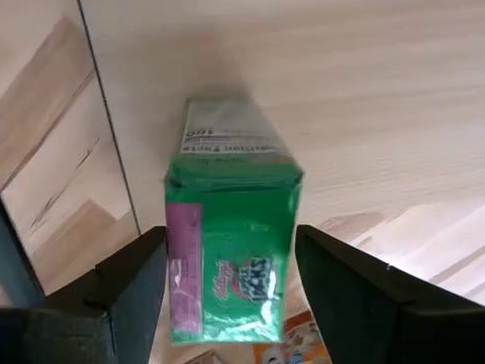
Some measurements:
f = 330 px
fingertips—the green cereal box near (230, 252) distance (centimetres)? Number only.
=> 0.7
